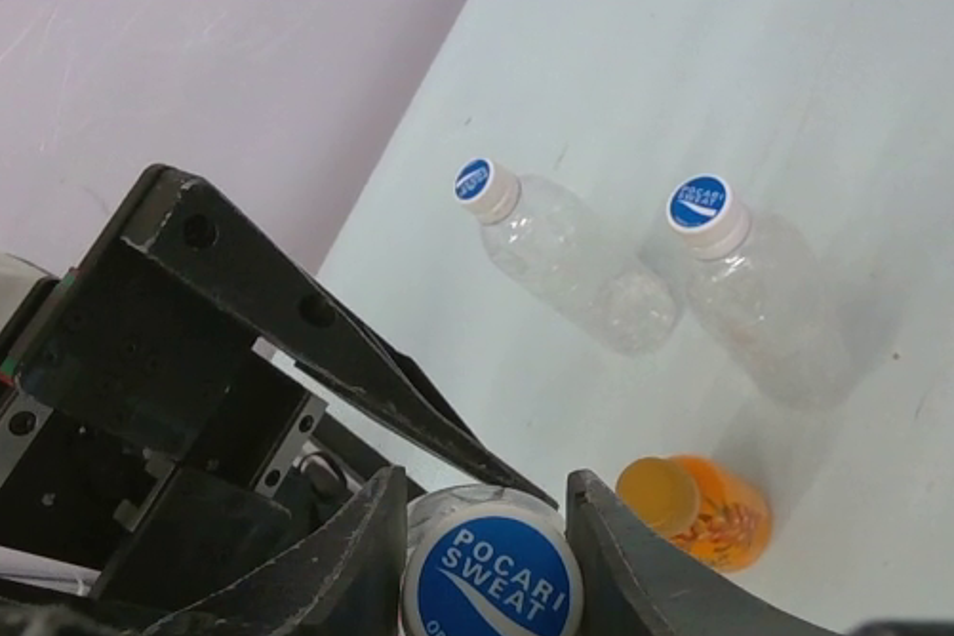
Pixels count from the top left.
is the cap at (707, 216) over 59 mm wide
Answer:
no
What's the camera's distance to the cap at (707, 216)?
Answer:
Looking through the camera, the cap at (707, 216) is about 31.0 cm away.
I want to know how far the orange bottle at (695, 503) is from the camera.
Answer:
Seen from the camera, the orange bottle at (695, 503) lies at a depth of 39.4 cm.
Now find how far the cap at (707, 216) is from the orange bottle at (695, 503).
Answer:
The cap at (707, 216) lies at a distance from the orange bottle at (695, 503) of about 15.7 cm.
